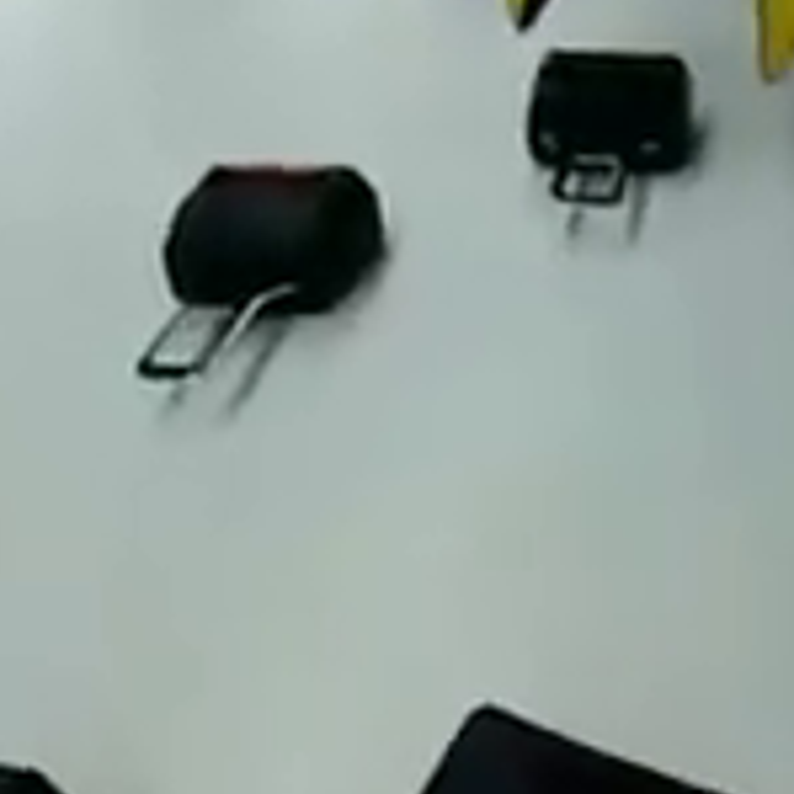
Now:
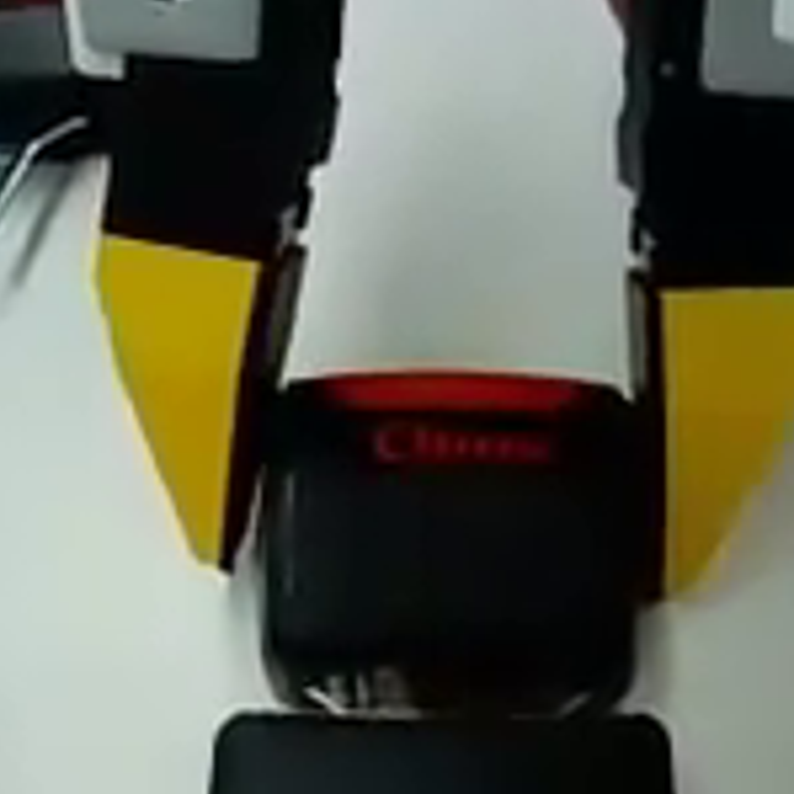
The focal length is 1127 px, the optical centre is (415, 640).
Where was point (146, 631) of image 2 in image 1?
[303, 672]
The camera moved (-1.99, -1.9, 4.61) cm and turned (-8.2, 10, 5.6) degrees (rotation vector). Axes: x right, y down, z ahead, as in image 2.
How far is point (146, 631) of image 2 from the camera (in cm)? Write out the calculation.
Match in image 1: (303, 672)
Lens distortion: small
Corrected for the turn = (303, 672) rotated by (8.2, -10, -5.6) degrees = (93, 529)
Disparity in y = 529 − 631 = -102 px
Pixels from centre = 529 − 640 = -111 px
Depth = (focal length × move down − pixels from centre × move ahead) ÷ disparity = (1127 × (-1.9) − (-111) × 4.61) ÷ (-102) = (-2141.3 − (-511.71)) ÷ (-102) = -1629.59 ÷ (-102) = 16.0 cm
